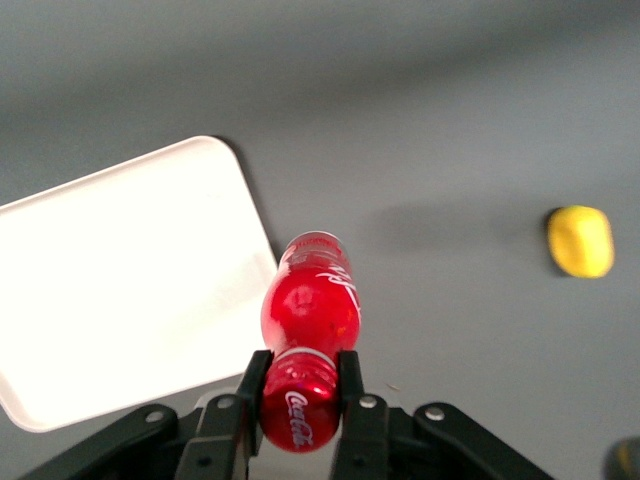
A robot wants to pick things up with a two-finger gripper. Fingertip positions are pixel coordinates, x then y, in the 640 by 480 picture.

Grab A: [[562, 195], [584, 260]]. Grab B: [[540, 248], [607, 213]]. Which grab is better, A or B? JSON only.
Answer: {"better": "B", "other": "finger_hits_object"}

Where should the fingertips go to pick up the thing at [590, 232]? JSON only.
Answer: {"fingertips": [[568, 277], [582, 198]]}

